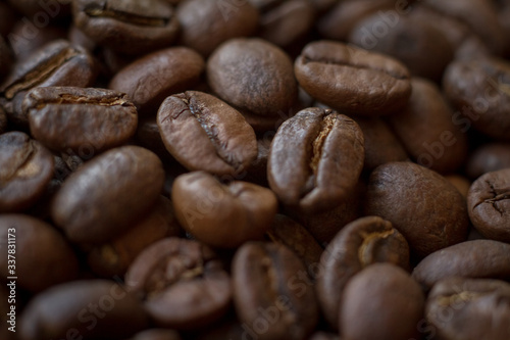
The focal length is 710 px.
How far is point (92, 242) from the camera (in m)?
0.06
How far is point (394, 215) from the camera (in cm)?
6.6
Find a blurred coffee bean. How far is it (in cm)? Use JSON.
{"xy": [222, 209], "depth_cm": 5.8}
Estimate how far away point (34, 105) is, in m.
0.06
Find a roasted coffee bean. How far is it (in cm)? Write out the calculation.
Position in the image: (352, 79)
Edges: (295, 62), (410, 94)
Span in pixels = sqrt((410 - 295)^2 + (94 - 62)^2) = 119 px
Real span: about 1.2 cm
Distance from the camera = focal length * real span / span in pixels = 710 * 1.2 / 119 = 7.2 cm
